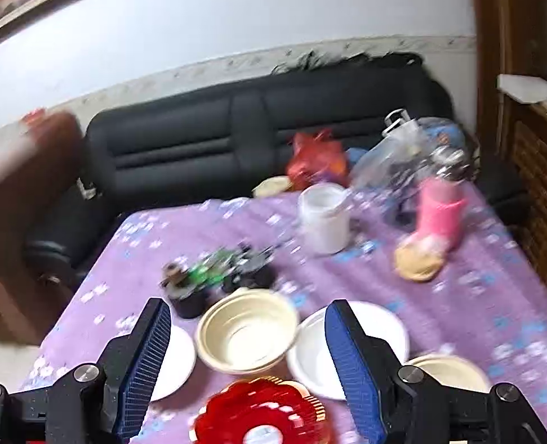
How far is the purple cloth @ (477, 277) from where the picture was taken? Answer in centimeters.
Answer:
About 51.0 centimeters
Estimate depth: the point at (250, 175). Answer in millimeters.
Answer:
About 1540 millimeters
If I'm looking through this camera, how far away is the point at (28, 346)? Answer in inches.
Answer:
About 55.2 inches
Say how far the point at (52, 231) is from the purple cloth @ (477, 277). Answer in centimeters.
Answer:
About 153.9 centimeters
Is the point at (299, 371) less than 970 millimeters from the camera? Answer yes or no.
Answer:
Yes
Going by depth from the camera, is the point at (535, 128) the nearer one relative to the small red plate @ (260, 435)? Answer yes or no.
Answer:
No
